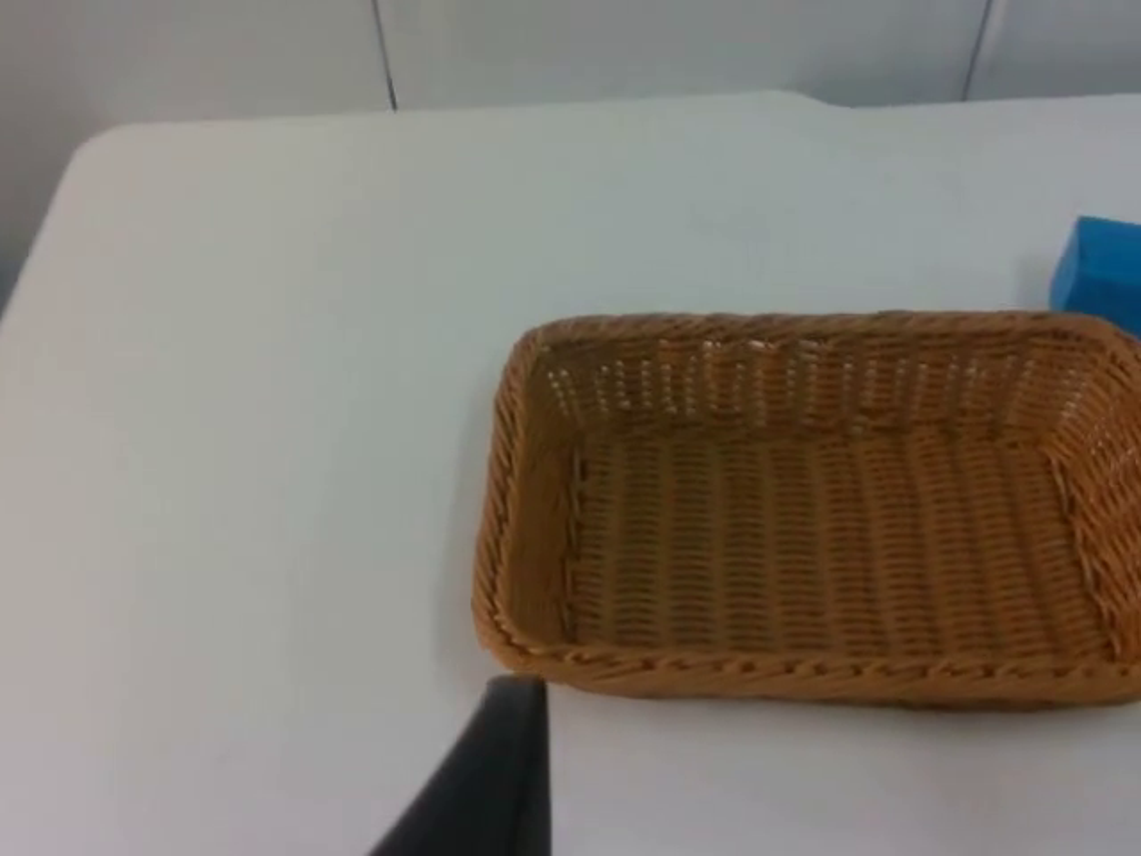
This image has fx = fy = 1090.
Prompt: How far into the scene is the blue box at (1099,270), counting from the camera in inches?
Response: 22

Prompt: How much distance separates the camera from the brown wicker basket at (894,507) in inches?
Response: 20

